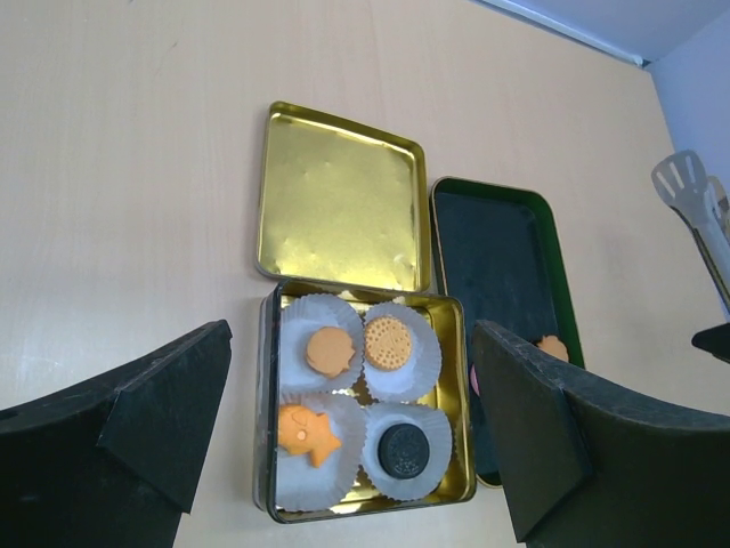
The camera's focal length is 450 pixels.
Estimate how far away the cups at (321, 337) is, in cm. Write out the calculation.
Real span ≈ 7.9 cm
Endpoints: (321, 295), (321, 391)
Apparent span = 391 − 295 = 96 px
Distance = focal length × real span / apparent span = 450 × 7.9 / 96 = 37.0 cm
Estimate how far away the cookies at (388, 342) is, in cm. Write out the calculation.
Real span ≈ 4.9 cm
Endpoints: (388, 316), (388, 371)
Apparent span = 371 − 316 = 55 px
Distance = focal length × real span / apparent span = 450 × 4.9 / 55 = 40.1 cm
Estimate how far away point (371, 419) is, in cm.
36.8
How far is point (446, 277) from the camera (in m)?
0.451
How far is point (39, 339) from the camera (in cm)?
30.1
